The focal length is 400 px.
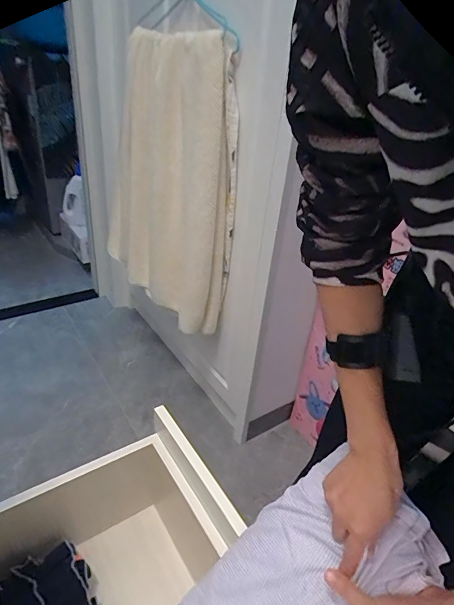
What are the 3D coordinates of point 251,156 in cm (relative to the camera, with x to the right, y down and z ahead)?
(5.3, -31.5, 86.0)

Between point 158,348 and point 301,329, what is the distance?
2.021 ft

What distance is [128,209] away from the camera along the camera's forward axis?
112.0 cm

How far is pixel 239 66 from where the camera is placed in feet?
2.590

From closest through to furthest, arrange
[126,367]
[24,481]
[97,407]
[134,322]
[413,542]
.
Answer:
[413,542] < [24,481] < [97,407] < [126,367] < [134,322]

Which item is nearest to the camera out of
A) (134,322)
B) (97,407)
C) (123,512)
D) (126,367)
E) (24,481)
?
(123,512)

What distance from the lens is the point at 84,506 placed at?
2.487ft

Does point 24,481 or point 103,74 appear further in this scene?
point 103,74

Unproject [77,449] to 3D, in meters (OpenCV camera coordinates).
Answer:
(-0.408, 0.401, 1.089)

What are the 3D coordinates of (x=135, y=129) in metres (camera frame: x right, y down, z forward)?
(-0.238, -0.450, 1.038)

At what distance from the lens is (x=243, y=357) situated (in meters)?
1.048

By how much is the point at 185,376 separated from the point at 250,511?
17.71 inches

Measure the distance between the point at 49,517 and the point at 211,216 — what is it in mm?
668

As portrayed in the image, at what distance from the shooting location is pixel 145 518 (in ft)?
2.834

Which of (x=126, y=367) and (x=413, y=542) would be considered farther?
(x=126, y=367)

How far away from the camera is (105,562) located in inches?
30.98

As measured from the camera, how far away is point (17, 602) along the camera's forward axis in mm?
624

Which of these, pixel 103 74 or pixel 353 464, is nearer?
pixel 353 464

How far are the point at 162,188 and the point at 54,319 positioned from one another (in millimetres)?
864

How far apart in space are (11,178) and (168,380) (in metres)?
1.433

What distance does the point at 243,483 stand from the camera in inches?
40.46

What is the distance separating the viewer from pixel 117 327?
5.171 ft

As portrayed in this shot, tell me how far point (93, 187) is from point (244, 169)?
897 millimetres
